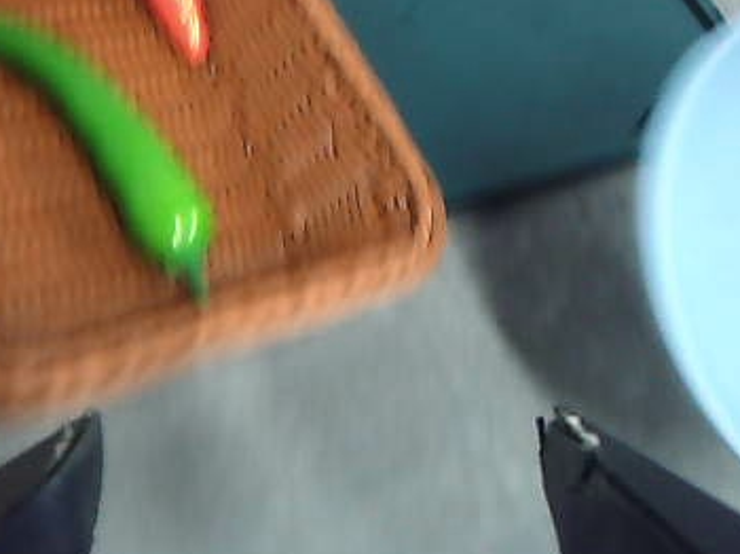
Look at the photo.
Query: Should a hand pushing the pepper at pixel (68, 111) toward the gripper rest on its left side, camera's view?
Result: yes
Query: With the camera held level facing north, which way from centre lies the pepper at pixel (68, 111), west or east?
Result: west
